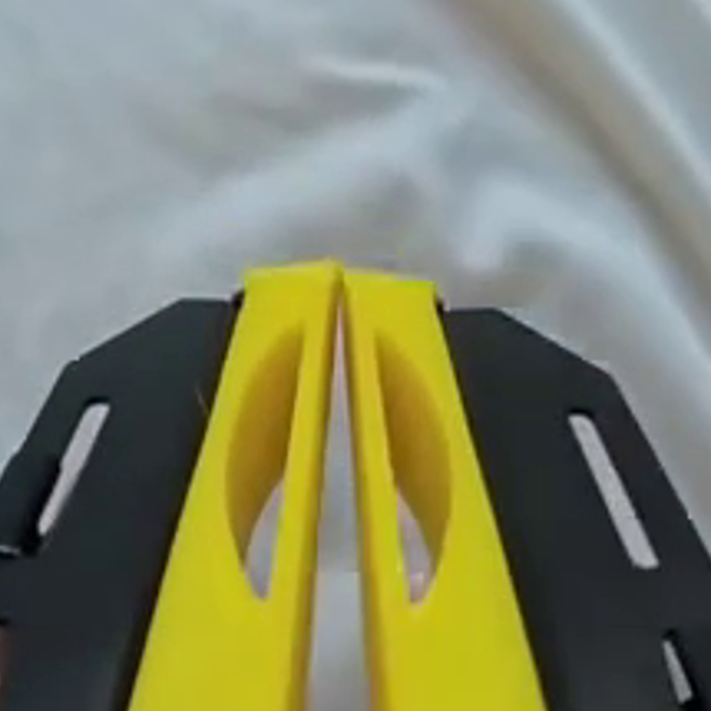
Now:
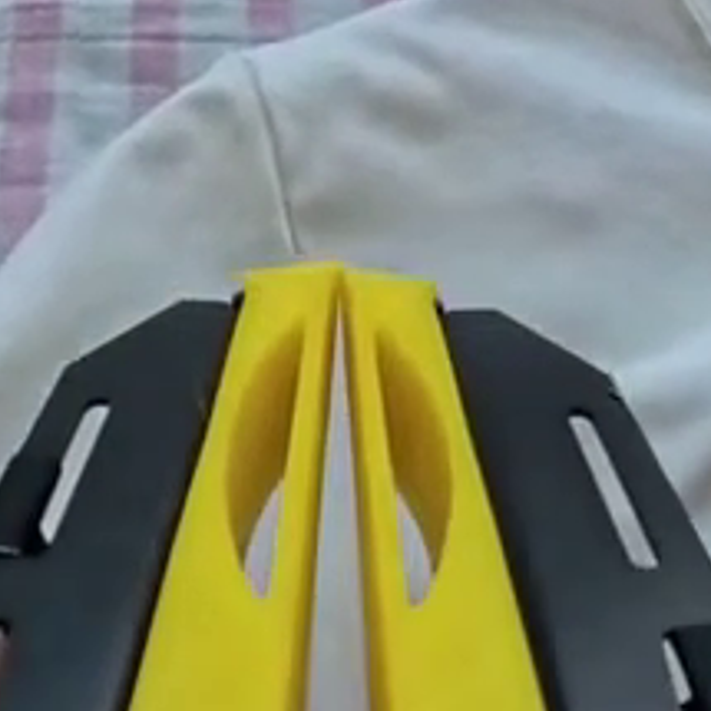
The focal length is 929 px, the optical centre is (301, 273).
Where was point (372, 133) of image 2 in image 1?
out of view
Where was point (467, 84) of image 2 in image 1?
out of view
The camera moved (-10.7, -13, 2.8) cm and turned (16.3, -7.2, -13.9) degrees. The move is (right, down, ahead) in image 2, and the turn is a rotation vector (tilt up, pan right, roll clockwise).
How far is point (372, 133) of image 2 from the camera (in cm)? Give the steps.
Match in image 1: out of view, so can't triangulate
Depth by eye ≈ 22.1 cm
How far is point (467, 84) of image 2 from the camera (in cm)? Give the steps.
Match in image 1: out of view, so can't triangulate
Depth by eye ≈ 23.1 cm
